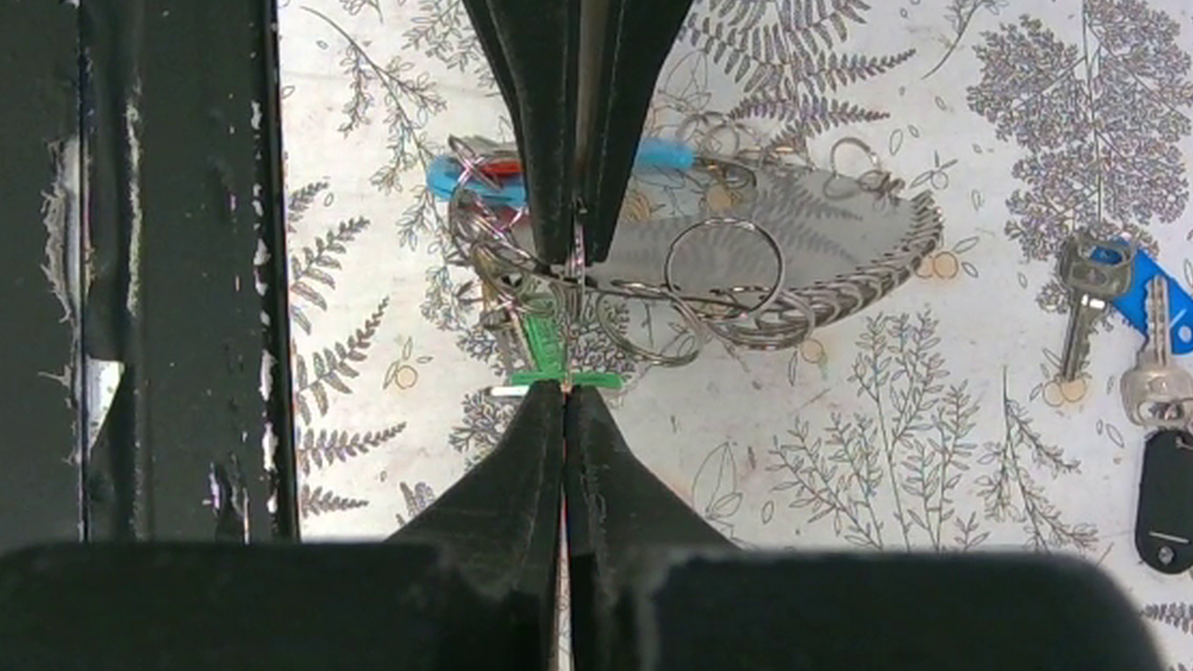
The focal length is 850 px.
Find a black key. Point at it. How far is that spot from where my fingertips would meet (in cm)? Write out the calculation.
Where the fingertips would meet: at (566, 407), depth ≈ 14.9 cm
Black key: at (1176, 459), depth ≈ 28.5 cm
Forward = object depth − fingertip depth = 28.5 − 14.9 = 13.6 cm
Right of the fingertips ≈ 20.9 cm
Down from the fingertips ≈ 3.5 cm
Straight-line distance = √(forward² + right² + down²) = √(13.6² + 20.9² + 3.5²) = 25.2 cm
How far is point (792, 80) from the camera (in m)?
0.305
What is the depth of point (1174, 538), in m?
0.282
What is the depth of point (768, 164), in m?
0.299
